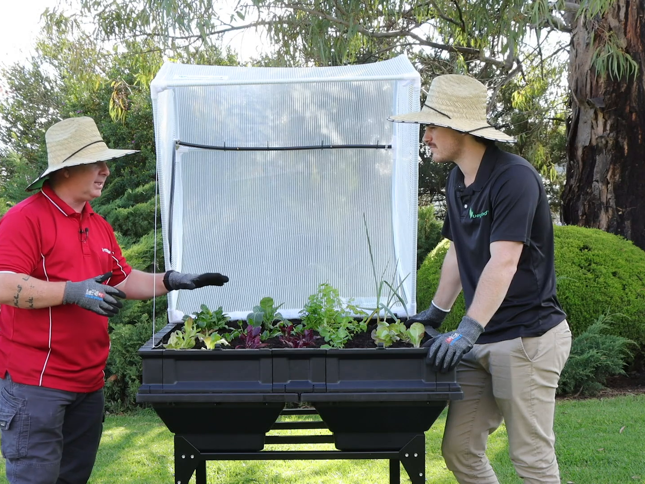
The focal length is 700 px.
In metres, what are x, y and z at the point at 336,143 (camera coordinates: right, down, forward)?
(0.06, -0.45, 3.20)

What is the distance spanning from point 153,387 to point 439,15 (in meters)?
4.87

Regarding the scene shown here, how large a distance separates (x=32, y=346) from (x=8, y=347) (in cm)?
9

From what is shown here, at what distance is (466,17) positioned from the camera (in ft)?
18.9

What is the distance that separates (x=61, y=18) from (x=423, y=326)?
592cm

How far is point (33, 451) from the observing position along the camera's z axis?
211cm

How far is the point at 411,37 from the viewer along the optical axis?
7.04 metres

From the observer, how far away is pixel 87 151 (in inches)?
90.5

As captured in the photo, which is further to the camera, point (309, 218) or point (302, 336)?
point (309, 218)

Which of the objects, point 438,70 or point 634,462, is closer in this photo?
point 634,462

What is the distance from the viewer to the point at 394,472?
2.63 meters

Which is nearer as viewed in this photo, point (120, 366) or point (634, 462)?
point (634, 462)

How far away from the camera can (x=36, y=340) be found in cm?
215

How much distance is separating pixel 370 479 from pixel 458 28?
4442mm

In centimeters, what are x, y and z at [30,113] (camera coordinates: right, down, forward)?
(-425, -187, 993)

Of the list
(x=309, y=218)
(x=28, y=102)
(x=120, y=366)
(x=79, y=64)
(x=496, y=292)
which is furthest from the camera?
(x=28, y=102)

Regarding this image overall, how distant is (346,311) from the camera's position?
2.71 m

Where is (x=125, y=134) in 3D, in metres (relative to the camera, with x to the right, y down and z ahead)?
(-2.16, -1.18, 7.53)

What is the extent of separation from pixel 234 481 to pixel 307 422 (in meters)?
1.17

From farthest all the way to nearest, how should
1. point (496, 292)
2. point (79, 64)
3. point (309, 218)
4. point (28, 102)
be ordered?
1. point (28, 102)
2. point (79, 64)
3. point (309, 218)
4. point (496, 292)

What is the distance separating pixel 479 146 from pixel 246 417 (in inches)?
46.5

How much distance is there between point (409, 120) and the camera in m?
2.43

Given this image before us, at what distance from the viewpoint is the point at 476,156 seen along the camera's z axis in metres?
2.39
